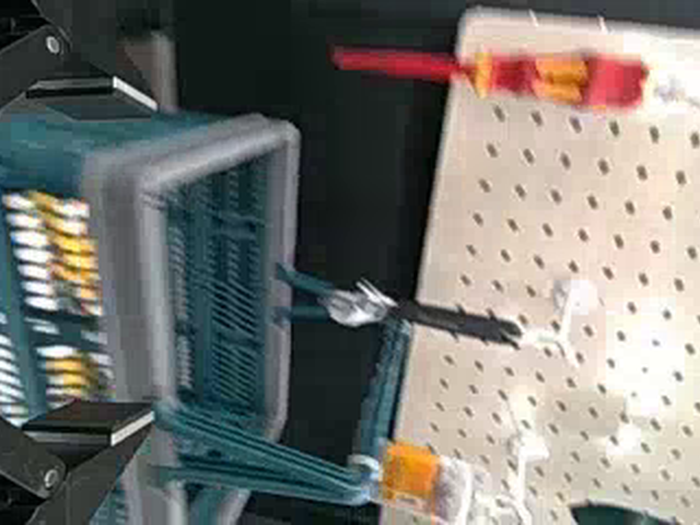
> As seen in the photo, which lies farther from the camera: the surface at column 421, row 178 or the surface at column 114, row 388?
Looks like the surface at column 421, row 178.
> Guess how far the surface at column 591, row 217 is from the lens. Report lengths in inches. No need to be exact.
About 15 inches from the camera.
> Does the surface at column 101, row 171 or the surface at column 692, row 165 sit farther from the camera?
The farther one is the surface at column 692, row 165.
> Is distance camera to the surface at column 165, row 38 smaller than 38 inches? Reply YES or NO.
YES.
